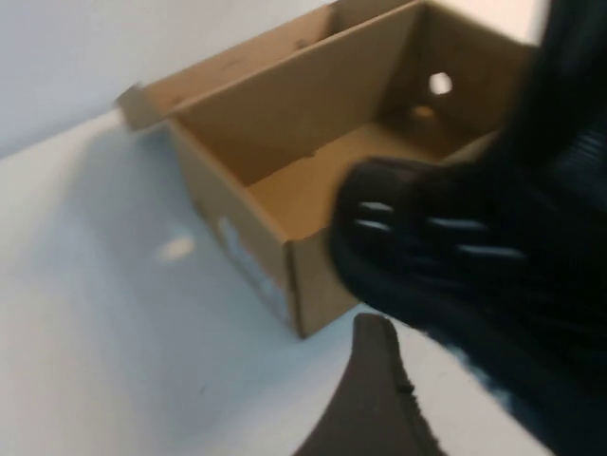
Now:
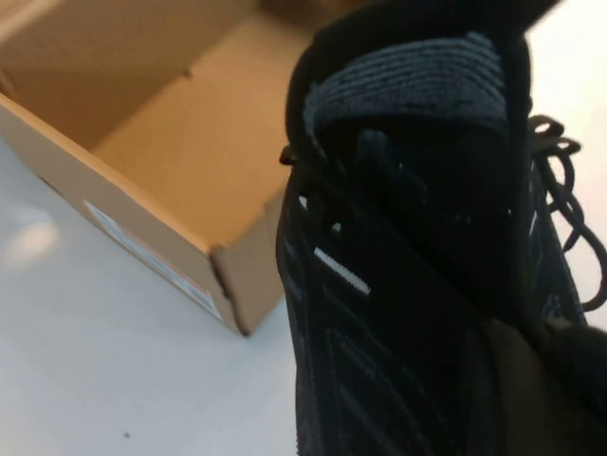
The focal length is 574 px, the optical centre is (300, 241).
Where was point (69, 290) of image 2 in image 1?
[191, 281]
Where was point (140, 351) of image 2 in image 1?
[227, 329]
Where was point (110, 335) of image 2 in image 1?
[210, 315]
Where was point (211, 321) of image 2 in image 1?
[281, 321]
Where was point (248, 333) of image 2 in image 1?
[304, 336]
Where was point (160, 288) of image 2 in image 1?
[252, 292]
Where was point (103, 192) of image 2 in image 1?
[232, 205]
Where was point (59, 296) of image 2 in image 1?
[183, 283]
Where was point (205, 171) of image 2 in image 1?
[305, 222]
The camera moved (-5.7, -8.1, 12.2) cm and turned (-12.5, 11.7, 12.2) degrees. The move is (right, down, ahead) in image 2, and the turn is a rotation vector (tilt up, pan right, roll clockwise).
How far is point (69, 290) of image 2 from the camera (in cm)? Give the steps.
In image 1: (191, 281)
Lens distortion: small
With the camera's turn undone = (191, 281) rotated by (12.5, -11.7, -12.2) degrees = (61, 191)
Disparity in y = 191 - 290 = -99 px
Pixels from centre = 191 - 241 = -50 px
Depth = (focal length × move down - pixels from centre × move ahead) / disparity = (574 × (-8.1) - (-50) × 12.2) / (-99) = (-4649.4 - (-610)) / (-99) = -4039.4 / (-99) = 40.8 cm
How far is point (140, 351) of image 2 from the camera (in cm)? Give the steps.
In image 1: (227, 329)
Lens distortion: small
With the camera's turn undone = (227, 329) rotated by (12.5, -11.7, -12.2) degrees = (113, 231)
Disparity in y = 231 - 351 = -120 px
Pixels from centre = 231 - 241 = -10 px
Depth = (focal length × move down - pixels from centre × move ahead) / disparity = (574 × (-8.1) - (-10) × 12.2) / (-120) = (-4649.4 - (-122)) / (-120) = -4527.4 / (-120) = 37.7 cm
